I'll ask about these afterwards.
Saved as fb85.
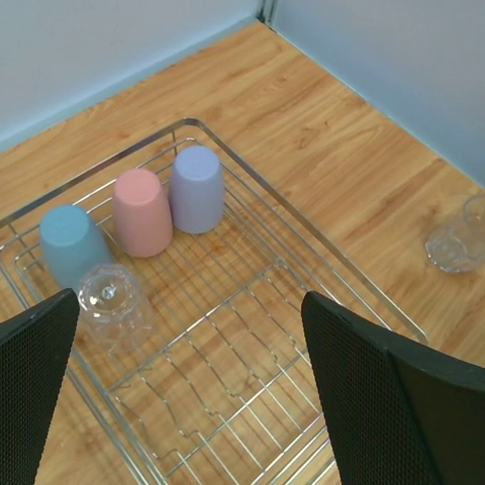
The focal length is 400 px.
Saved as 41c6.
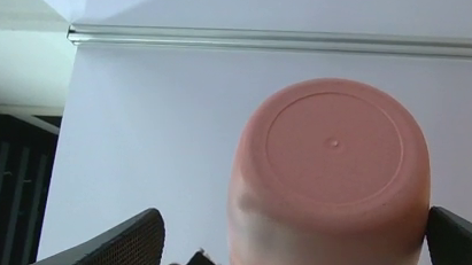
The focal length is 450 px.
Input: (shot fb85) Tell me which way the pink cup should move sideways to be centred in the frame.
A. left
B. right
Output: B
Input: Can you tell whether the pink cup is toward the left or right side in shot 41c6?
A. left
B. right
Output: B
